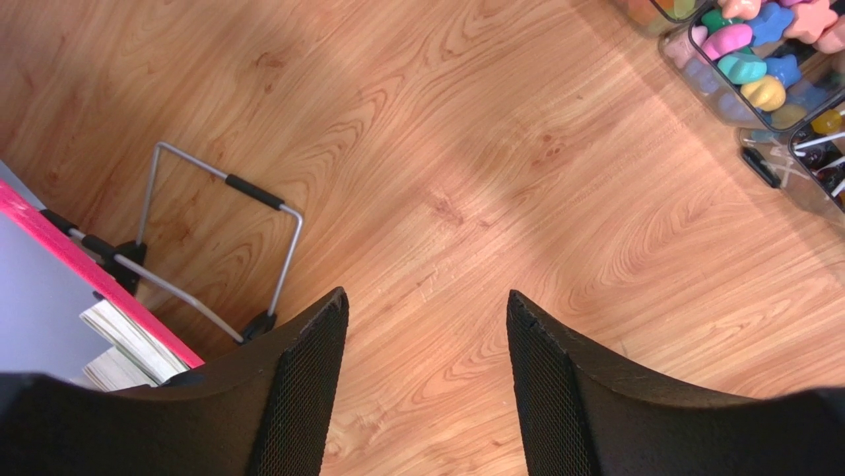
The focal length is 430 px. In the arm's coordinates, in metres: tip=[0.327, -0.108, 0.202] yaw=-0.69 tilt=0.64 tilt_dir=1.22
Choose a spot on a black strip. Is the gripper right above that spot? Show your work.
Black strip: pixel (236, 182)
Going straight down, the gripper lands at: (489, 200)
Offset right in the picture ≈ -0.215 m
Offset up in the picture ≈ 0.006 m
Picture right, in the arm's axes = (cos(yaw), sin(yaw)) = (cos(-0.69), sin(-0.69)) = (0.771, -0.637)
Picture up, in the arm's axes = (-sin(yaw), cos(yaw)) = (0.637, 0.771)
Move = offset right * picture right + offset up * picture up = -0.215 * (0.771, -0.637) + 0.006 * (0.637, 0.771) = (-0.162, 0.142) m
Target = tip + move = (0.327, -0.108) + (-0.162, 0.142) = (0.165, 0.034) m
Length of the move = sqrt((-0.162)^2 + 0.142^2) = 0.215 m
Lined up (within 0.02 m)? 0.215 >= 0.02, so no
